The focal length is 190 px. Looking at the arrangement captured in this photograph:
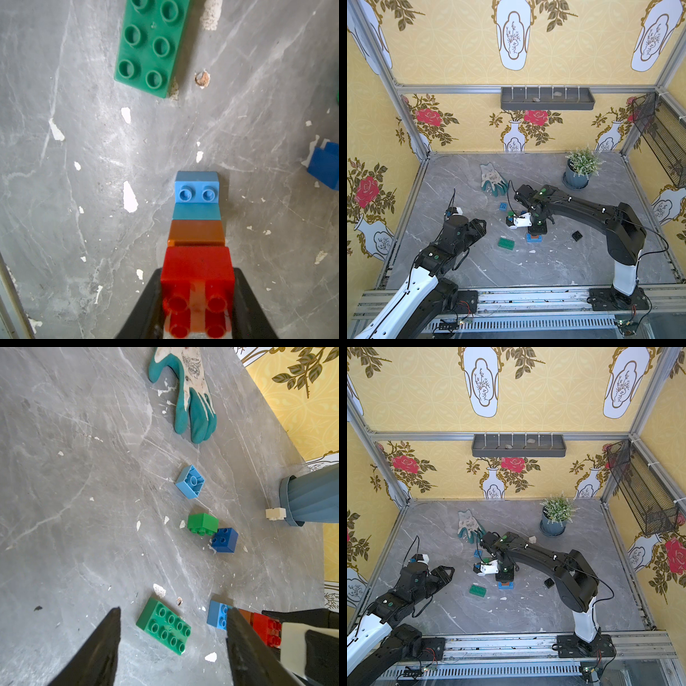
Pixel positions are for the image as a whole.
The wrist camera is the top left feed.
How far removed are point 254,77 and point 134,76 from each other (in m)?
0.079

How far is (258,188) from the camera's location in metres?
0.149

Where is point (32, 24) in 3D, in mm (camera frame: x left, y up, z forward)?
(86, 85, 134)

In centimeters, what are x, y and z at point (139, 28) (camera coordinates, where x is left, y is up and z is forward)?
(1.5, 7.0, 10.5)

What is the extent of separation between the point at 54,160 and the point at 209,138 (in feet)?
0.402

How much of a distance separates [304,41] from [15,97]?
7.89 inches

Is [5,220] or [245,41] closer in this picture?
[245,41]

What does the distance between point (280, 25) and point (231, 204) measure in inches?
4.79

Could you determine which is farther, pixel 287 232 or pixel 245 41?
pixel 287 232

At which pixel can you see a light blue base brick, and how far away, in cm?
[197,191], 13.4 cm

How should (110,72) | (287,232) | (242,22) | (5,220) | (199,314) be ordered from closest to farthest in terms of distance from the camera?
(199,314)
(242,22)
(110,72)
(287,232)
(5,220)

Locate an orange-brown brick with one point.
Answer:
(197, 233)

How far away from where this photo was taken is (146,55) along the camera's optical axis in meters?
0.111

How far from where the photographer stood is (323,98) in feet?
0.399

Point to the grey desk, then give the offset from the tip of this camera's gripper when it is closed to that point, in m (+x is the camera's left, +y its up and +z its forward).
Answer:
(63, 176), offset (0.097, 0.046, 0.073)

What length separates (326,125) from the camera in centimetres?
12.7

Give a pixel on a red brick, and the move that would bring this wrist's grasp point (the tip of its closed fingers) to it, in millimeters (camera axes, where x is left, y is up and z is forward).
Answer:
[197,269], offset (1, 11, -13)

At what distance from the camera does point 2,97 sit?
152 mm

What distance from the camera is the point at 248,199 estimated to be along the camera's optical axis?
15.3cm

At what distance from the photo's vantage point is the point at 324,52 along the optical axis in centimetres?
11.3

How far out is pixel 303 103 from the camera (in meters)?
0.125
